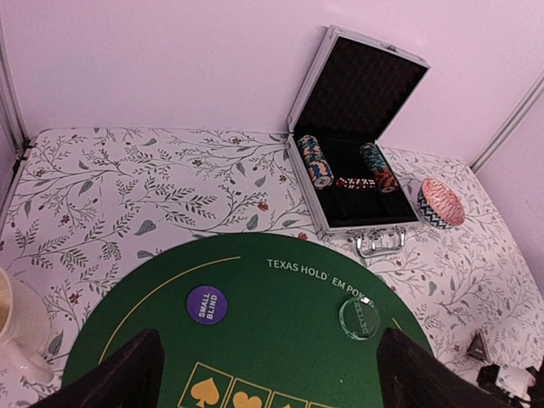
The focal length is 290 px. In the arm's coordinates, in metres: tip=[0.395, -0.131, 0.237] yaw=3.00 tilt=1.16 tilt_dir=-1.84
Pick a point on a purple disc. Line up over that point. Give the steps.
Purple disc: pixel (206, 302)
Going straight down, the gripper lands at: (209, 382)
Gap right in the picture ≈ -0.009 m
Gap up in the picture ≈ 0.094 m
Picture right, in the arm's axes = (cos(yaw), sin(yaw)) = (cos(3.00), sin(3.00)) = (-0.990, 0.141)
Picture up, in the arm's axes = (-sin(yaw), cos(yaw)) = (-0.141, -0.990)
Move = gap right × picture right + gap up × picture up = -0.009 × (-0.990, 0.141) + 0.094 × (-0.141, -0.990) = (-0.004, -0.094) m
Goal = tip + move = (0.395, -0.131) + (-0.004, -0.094) = (0.391, -0.225) m
Distance to move = √((-0.004)² + (-0.094)²) = 0.094 m
Already lined up (within 0.02 m)? 0.094 ≥ 0.02, so no
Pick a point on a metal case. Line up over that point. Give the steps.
Metal case: pixel (363, 233)
Going straight down, the gripper lands at: (209, 382)
Gap right in the picture ≈ 0.209 m
Gap up in the picture ≈ 0.216 m
Picture right, in the arm's axes = (cos(yaw), sin(yaw)) = (cos(3.00), sin(3.00)) = (-0.990, 0.141)
Picture up, in the arm's axes = (-sin(yaw), cos(yaw)) = (-0.141, -0.990)
Move = gap right × picture right + gap up × picture up = 0.209 × (-0.990, 0.141) + 0.216 × (-0.141, -0.990) = (-0.237, -0.184) m
Goal = tip + move = (0.395, -0.131) + (-0.237, -0.184) = (0.158, -0.315) m
Distance to move = √((-0.237)² + (-0.184)²) = 0.300 m
Already lined up (within 0.02 m)? 0.300 ≥ 0.02, so no
